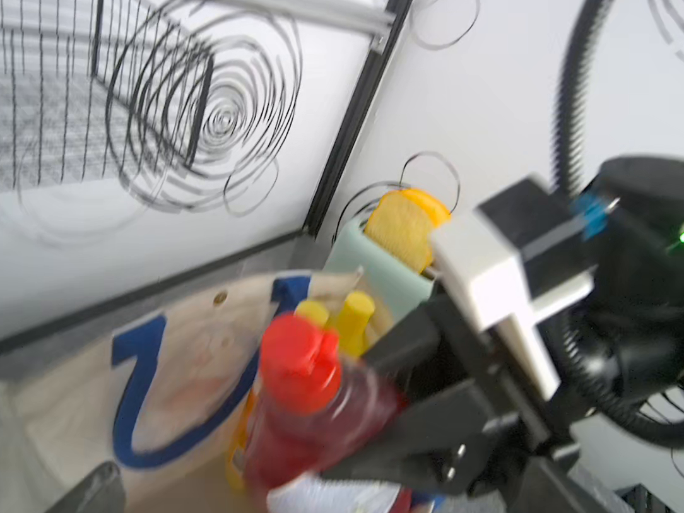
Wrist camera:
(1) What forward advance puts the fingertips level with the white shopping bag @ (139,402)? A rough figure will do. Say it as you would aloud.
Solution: sixteen centimetres
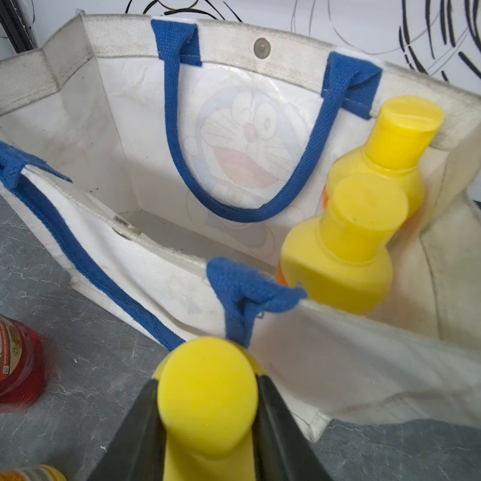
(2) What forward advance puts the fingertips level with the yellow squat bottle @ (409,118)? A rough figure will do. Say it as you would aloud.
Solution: eight centimetres
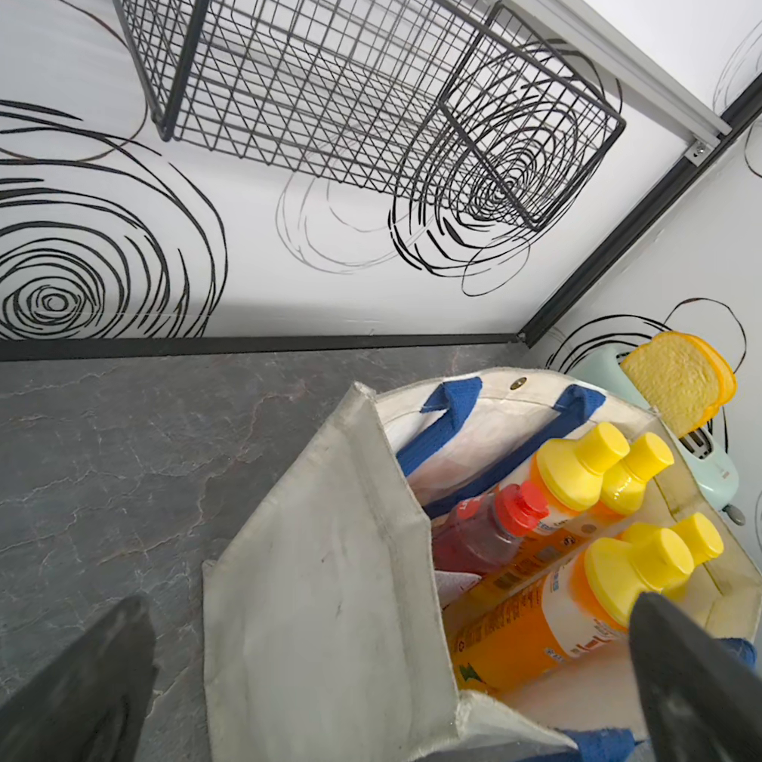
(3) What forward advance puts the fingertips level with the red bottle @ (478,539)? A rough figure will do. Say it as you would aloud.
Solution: eighteen centimetres
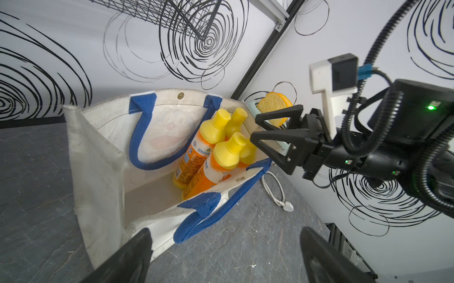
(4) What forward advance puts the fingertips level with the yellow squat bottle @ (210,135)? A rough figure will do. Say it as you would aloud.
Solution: twenty-one centimetres
